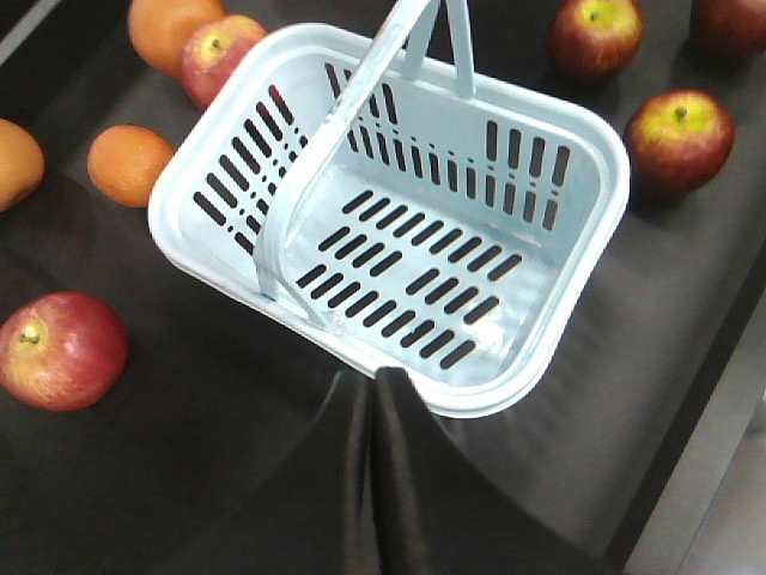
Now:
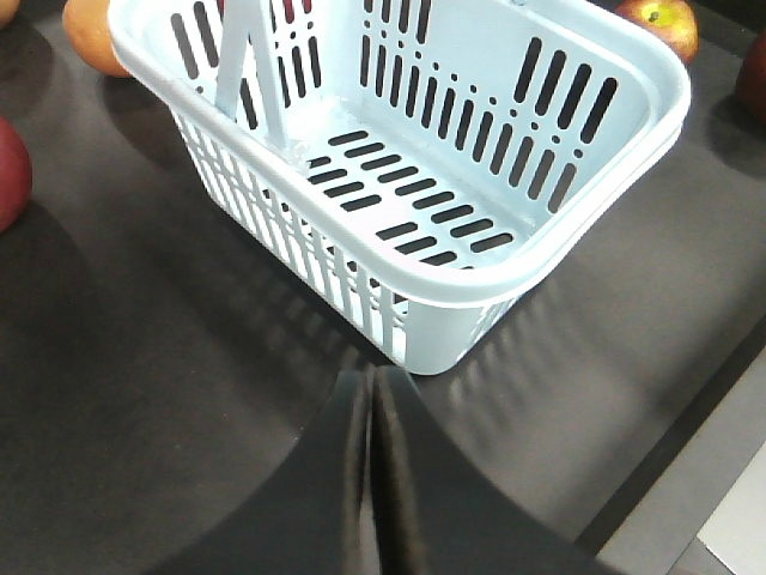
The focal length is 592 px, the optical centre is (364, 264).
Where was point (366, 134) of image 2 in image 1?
[372, 193]
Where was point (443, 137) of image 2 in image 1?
[437, 183]
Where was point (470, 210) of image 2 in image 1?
[479, 241]
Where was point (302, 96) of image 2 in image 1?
hidden
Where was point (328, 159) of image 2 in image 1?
[347, 229]
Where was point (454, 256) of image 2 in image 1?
[476, 291]
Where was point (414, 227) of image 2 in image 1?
[436, 272]
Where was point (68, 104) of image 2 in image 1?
[121, 241]
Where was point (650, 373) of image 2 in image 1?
[662, 350]
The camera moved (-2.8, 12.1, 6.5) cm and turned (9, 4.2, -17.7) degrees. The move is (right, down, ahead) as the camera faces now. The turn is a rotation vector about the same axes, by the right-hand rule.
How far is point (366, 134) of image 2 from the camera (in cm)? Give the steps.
Match in image 1: (372, 193)
Lens distortion: small
Corrected for the turn = (372, 193) rotated by (-9, -4.2, 17.7) degrees = (336, 284)
Parallax in y = 284 - 134 = 150 px
Pixels from centre = 284 - 264 = 20 px
Depth = (focal length * move down - pixels from centre * move ahead) / parallax = (592 * 12.1 - 20 * 6.5) / 150 = (7163.2 - 130) / 150 = 7033.2 / 150 = 46.9 cm
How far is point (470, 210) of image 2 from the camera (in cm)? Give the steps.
Match in image 1: (479, 241)
Lens distortion: small
Corrected for the turn = (479, 241) rotated by (-9, -4.2, 17.7) degrees = (423, 362)
Parallax in y = 362 - 210 = 152 px
Pixels from centre = 362 - 264 = 98 px
Depth = (focal length * move down - pixels from centre * move ahead) / parallax = (592 * 12.1 - 98 * 6.5) / 152 = (7163.2 - 637) / 152 = 6526.2 / 152 = 42.9 cm
